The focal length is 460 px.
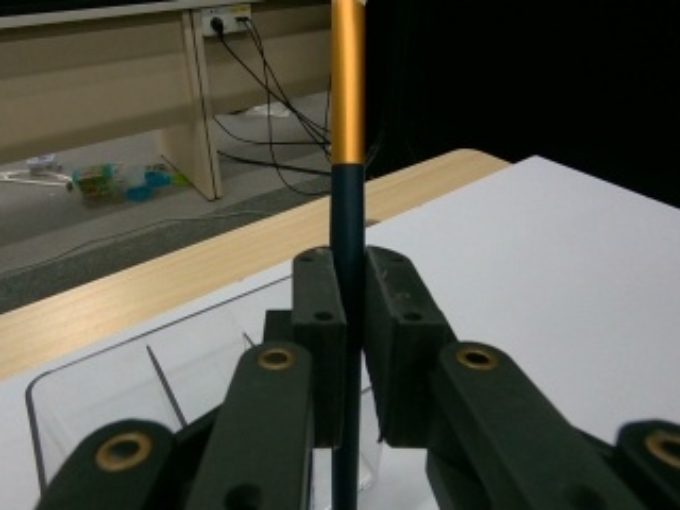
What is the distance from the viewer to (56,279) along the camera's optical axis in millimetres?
1433

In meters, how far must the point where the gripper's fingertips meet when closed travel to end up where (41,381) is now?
0.124

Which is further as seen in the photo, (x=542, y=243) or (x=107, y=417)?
(x=542, y=243)

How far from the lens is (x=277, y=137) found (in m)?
2.326

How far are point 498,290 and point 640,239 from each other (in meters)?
0.162

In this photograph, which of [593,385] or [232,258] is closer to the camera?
[593,385]

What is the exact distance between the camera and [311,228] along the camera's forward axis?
0.465 m

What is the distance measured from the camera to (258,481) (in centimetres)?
4.8

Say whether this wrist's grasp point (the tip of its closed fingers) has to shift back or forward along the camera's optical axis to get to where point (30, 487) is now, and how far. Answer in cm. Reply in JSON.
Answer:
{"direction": "forward", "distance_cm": 11.3}

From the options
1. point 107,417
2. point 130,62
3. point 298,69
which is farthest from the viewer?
point 298,69

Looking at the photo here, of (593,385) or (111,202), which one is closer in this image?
(593,385)

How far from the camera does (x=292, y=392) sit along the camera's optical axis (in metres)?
0.063

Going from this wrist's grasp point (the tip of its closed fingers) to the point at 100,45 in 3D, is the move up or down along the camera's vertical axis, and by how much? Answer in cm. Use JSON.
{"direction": "up", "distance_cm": 62.1}

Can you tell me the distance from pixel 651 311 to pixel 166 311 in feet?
1.169

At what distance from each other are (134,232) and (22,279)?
1.287 feet

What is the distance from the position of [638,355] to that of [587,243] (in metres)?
0.130

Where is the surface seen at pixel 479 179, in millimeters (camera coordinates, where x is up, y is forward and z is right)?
(89, 556, 163)

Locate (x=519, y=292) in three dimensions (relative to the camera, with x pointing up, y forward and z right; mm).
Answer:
(-28, 363, 137)

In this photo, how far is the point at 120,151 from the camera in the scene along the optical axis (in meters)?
2.116

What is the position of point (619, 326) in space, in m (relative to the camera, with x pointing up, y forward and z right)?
(-0.050, 0.336, 0.196)

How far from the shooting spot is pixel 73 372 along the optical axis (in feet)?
0.540

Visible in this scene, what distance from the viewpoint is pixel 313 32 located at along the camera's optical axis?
165.7 cm

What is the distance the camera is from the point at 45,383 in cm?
15.9

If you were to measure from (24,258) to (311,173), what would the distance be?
3.756ft

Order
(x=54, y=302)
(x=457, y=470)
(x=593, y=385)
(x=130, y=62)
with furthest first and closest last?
(x=130, y=62), (x=54, y=302), (x=593, y=385), (x=457, y=470)

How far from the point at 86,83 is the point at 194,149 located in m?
0.479

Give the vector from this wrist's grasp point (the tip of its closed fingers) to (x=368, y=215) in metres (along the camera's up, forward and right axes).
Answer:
(0.049, 0.372, 0.027)
